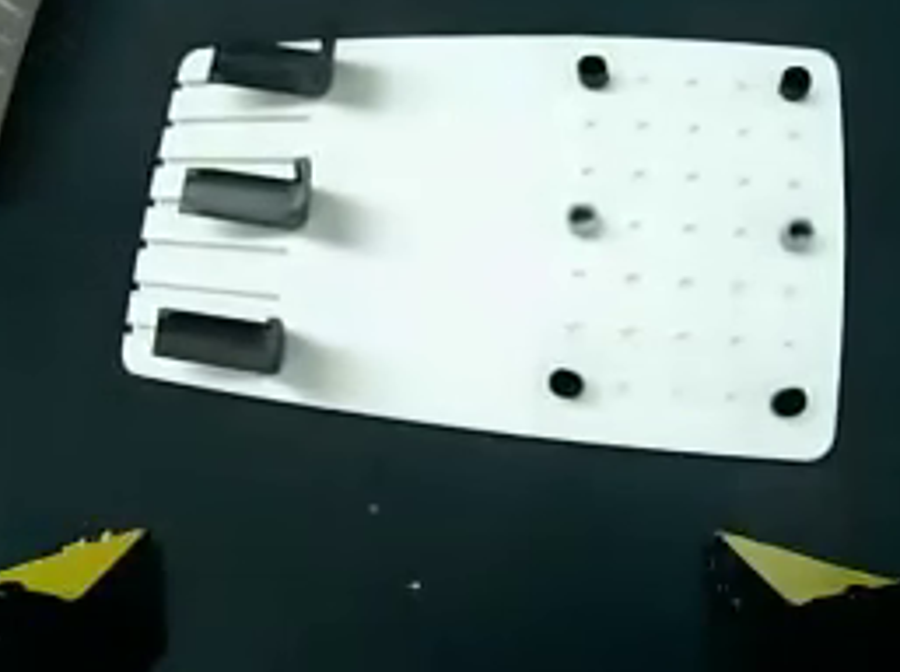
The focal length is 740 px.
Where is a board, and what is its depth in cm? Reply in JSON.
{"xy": [492, 239], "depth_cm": 28.1}
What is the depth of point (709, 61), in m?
0.27
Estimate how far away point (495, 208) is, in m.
0.28
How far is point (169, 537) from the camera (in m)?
0.30
